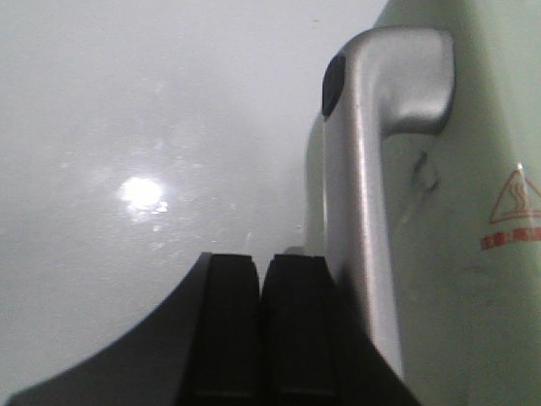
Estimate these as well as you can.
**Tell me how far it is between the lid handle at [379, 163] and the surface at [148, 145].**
~7.9in

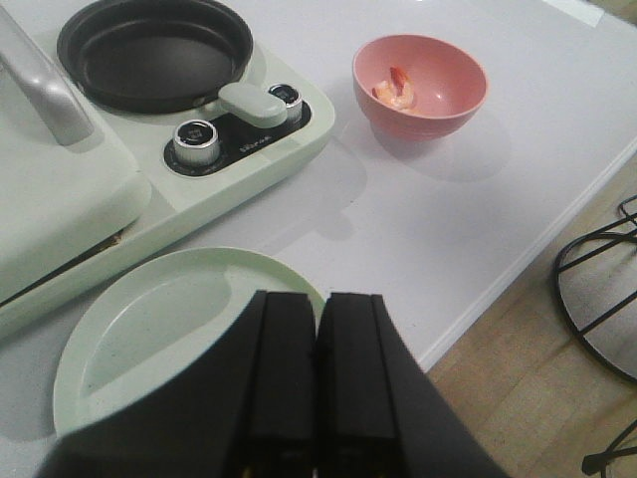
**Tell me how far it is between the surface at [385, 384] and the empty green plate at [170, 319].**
~11.8in

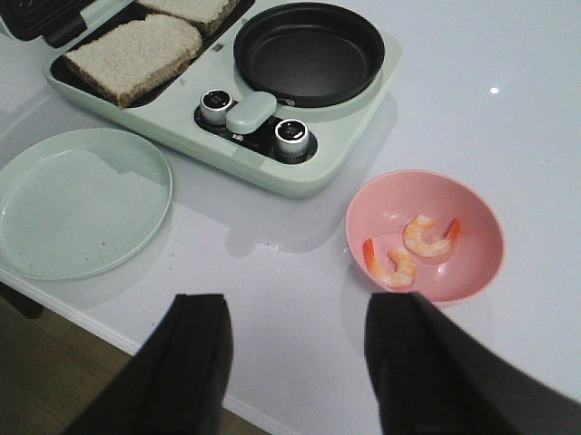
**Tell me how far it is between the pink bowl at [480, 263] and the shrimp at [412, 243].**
~2.5in

